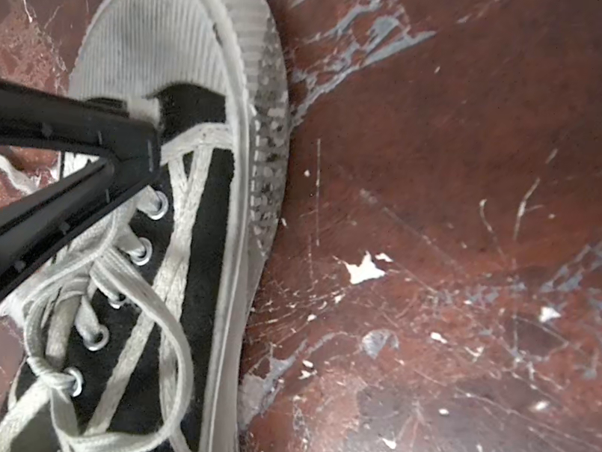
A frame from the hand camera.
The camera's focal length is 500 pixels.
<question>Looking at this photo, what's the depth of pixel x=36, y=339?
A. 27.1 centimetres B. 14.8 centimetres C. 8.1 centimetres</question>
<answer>B</answer>
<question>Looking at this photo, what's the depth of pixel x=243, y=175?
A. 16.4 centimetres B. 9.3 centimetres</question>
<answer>A</answer>
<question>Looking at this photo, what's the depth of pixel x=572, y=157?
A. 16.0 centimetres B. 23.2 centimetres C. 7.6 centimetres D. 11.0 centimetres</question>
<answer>A</answer>
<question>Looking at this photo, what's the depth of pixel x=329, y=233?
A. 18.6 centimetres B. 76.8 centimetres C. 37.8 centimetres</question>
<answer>A</answer>
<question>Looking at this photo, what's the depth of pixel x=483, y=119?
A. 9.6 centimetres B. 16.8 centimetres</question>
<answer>B</answer>
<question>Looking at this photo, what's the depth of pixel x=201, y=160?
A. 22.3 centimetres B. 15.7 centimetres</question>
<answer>B</answer>
